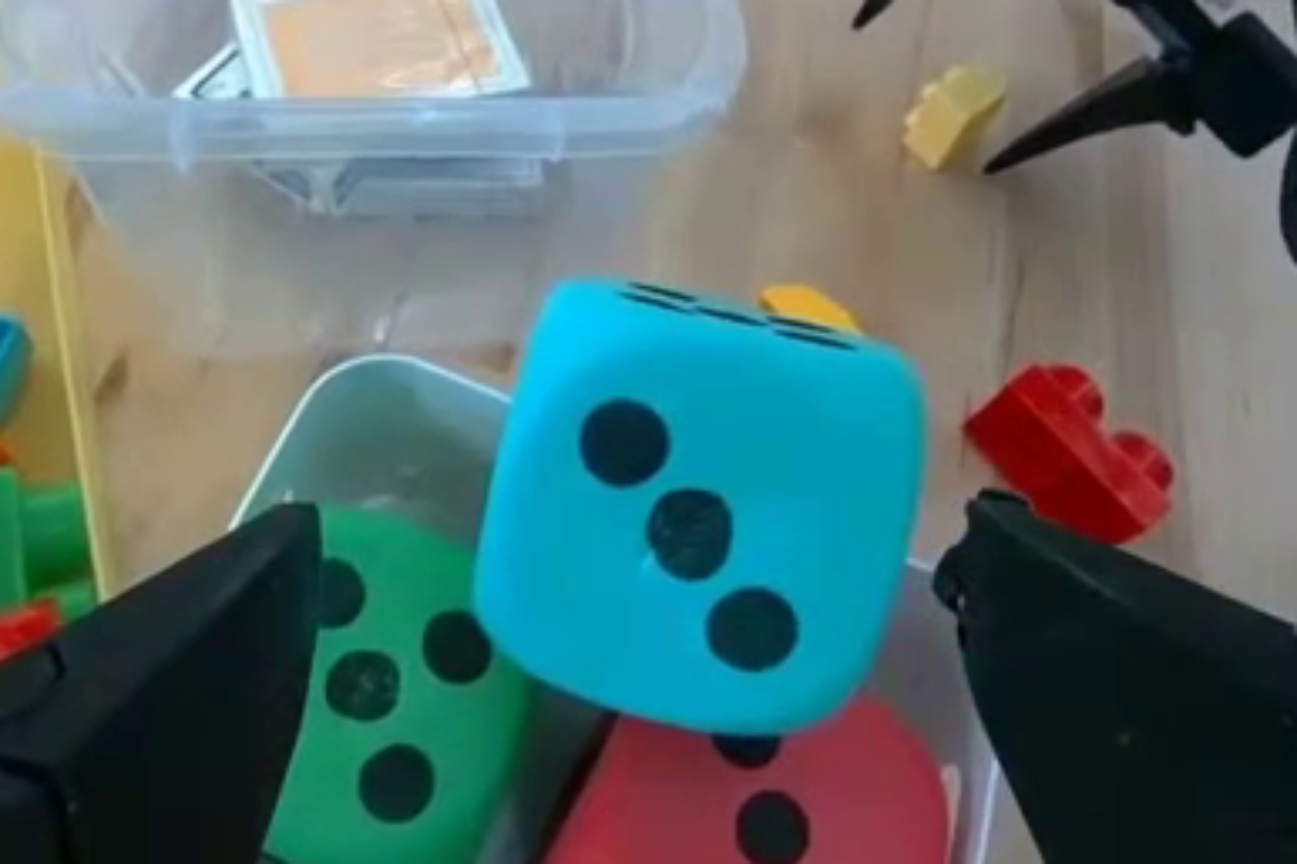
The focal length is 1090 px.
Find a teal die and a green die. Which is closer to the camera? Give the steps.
Teal die: at (693, 509), depth ≈ 21.0 cm
Green die: at (384, 717), depth ≈ 25.1 cm
Comparison: 21.0 < 25.1
Closer: teal die
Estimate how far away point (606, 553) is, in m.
0.21
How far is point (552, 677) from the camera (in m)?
0.22
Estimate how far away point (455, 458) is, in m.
0.33
